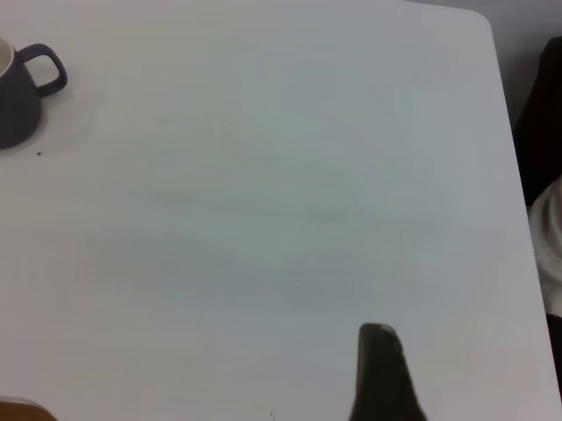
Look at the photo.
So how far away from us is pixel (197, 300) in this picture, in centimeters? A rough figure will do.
50

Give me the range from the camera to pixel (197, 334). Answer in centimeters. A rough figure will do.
48

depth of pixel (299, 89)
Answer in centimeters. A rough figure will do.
64

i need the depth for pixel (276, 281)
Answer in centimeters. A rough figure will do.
51

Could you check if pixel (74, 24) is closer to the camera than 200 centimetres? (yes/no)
yes

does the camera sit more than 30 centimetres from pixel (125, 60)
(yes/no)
yes

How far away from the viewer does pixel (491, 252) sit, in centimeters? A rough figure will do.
55

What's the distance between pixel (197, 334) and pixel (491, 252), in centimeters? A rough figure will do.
31

